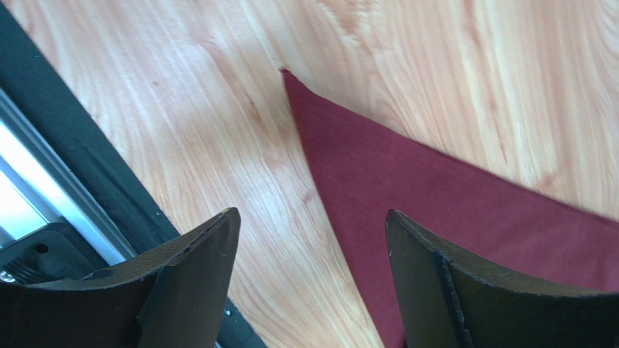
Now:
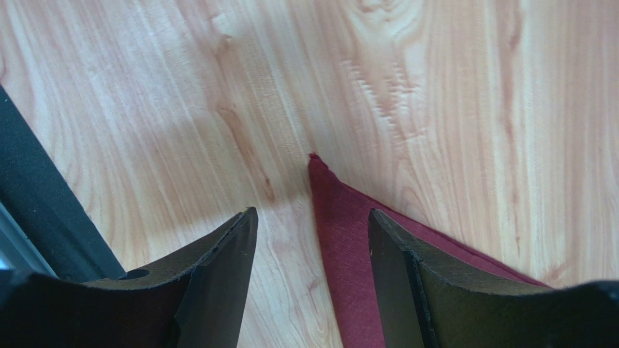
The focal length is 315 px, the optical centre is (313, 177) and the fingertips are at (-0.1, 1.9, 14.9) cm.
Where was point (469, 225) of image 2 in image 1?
[449, 135]
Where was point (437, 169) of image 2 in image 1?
[408, 82]
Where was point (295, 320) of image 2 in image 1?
[295, 230]
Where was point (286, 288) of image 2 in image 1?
[283, 201]
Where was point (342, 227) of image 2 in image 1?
[327, 146]
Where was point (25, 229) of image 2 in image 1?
[67, 162]
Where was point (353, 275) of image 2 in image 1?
[344, 192]
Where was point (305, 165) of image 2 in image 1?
[282, 86]
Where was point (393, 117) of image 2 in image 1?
[356, 35]
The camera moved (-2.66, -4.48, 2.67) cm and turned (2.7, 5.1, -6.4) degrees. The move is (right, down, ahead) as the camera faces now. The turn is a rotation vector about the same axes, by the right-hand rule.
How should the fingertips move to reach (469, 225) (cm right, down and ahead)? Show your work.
Same point in image 1: (449, 135)
Lens distortion: small
With the camera's turn undone = (449, 135) rotated by (-2.7, -5.1, 6.4) degrees = (419, 164)
Shift in y = 164 - 225 = -61 px
Pixels from centre = 164 - 177 = -13 px
Depth = (focal length · move down - pixels from centre · move ahead) / shift = (315 · (-4.48) - (-13) · 2.67) / (-61) = (-1411.2 - (-34.71)) / (-61) = -1376.49 / (-61) = 22.6 cm
Right of the camera = (x - centre x) · depth / focal length = (469 - 313) · 22.6 / 315 = 11.2 cm
Down from the camera = (y - centre y) · depth / focal length = (225 - 177) · 22.6 / 315 = 3.4 cm
From the fingertips = (right, down, depth) - fingertips = (11.2, 3.4, 22.6) - (-0.1, 1.9, 14.9) = (11.3, 1.5, 7.7) cm
Between the fingers? no
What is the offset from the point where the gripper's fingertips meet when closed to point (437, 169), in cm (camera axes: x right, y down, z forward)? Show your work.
Same point in image 1: (408, 82)
Lens distortion: small
With the camera's turn undone = (408, 82) rotated by (-2.7, -5.1, 6.4) degrees = (386, 109)
Shift in y = 109 - 169 = -60 px
Pixels from centre = 109 - 177 = -68 px
Depth = (focal length · move down - pixels from centre · move ahead) / shift = (315 · (-4.48) - (-68) · 2.67) / (-60) = (-1411.2 - (-181.56)) / (-60) = -1229.64 / (-60) = 20.5 cm
Right of the camera = (x - centre x) · depth / focal length = (437 - 313) · 20.5 / 315 = 8.1 cm
Down from the camera = (y - centre y) · depth / focal length = (169 - 177) · 20.5 / 315 = -0.5 cm
From the fingertips = (right, down, depth) - fingertips = (8.1, -0.5, 20.5) - (-0.1, 1.9, 14.9) = (8.2, -2.4, 5.6) cm
Between the fingers? no
